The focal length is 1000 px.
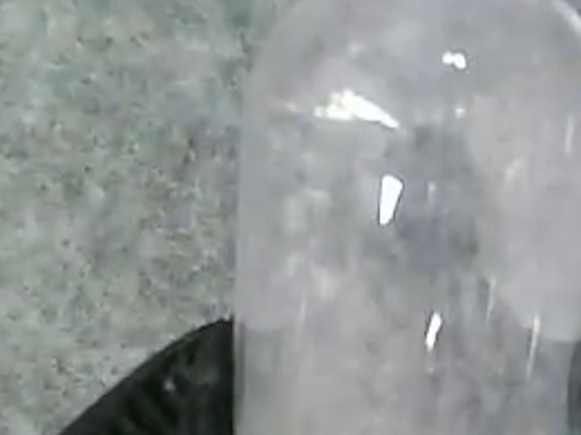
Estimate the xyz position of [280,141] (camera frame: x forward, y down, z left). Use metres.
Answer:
(0.155, -0.012, 0.002)

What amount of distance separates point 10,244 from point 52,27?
37mm

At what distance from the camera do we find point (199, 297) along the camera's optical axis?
17.8cm

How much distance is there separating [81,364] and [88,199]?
3.0 cm

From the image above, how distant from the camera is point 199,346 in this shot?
129 mm

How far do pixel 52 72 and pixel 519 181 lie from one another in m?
0.077

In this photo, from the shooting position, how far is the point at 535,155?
0.154 meters

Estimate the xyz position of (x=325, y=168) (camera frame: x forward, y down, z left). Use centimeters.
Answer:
(15.2, -0.7, -0.5)

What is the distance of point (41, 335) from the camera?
179 millimetres

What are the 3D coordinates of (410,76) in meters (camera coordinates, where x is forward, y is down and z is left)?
(0.150, -0.021, -0.018)

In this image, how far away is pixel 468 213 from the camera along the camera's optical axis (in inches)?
5.97

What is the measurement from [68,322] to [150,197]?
0.026 m

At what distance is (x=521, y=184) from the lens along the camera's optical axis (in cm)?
15.4

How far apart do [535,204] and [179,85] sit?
6.1 centimetres

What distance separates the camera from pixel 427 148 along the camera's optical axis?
150 millimetres

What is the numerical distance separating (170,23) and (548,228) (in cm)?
6.9

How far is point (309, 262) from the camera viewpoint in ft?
0.505

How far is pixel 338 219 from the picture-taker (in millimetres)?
152
